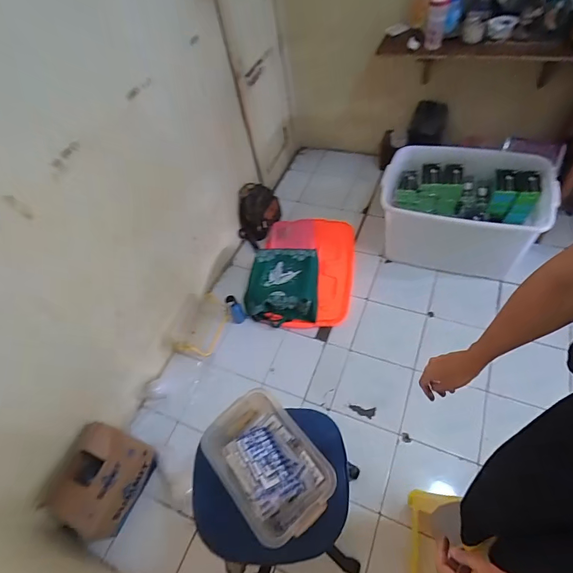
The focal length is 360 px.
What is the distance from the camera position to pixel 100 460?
4.558 ft

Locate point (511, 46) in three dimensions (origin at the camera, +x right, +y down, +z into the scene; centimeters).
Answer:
(105.5, -112.3, 170.0)

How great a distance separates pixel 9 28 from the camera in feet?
3.458

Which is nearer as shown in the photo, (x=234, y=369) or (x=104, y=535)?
(x=104, y=535)

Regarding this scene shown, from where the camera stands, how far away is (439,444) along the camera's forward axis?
1441mm

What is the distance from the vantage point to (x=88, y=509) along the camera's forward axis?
1.307 m

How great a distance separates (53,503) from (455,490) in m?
1.437

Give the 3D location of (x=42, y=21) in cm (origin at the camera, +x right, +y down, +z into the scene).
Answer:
(-69.4, -75.5, 103.4)

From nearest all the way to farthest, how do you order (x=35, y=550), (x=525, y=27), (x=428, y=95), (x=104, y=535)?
(x=35, y=550) → (x=104, y=535) → (x=525, y=27) → (x=428, y=95)

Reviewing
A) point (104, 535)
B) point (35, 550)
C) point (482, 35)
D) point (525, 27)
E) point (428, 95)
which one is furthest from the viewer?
point (428, 95)

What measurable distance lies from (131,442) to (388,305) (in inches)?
51.33

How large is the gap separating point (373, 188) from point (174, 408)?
5.859 feet

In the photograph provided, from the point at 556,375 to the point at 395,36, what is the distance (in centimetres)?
203.0

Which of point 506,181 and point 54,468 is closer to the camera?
point 54,468

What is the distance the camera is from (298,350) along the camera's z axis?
5.677ft

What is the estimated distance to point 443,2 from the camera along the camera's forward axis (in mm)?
1793

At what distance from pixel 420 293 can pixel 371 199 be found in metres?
0.782

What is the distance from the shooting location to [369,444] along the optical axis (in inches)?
57.09

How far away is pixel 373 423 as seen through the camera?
4.937 ft

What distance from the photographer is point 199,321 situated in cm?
171.7

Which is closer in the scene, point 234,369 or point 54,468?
point 54,468

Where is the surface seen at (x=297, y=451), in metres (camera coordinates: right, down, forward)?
(0.031, 0.448, 0.986)

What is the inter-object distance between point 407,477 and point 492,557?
57.3cm
